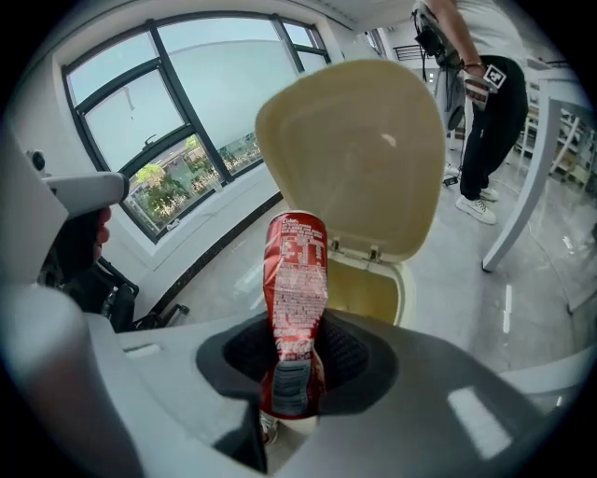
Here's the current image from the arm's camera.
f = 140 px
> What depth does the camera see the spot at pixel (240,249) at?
approximately 112.7 cm
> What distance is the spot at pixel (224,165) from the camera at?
approximately 119.1 cm
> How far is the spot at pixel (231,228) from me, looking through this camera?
approximately 119.8 cm
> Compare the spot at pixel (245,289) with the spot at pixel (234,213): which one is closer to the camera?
the spot at pixel (245,289)
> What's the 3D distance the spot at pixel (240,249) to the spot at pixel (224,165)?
approximately 84.4 cm
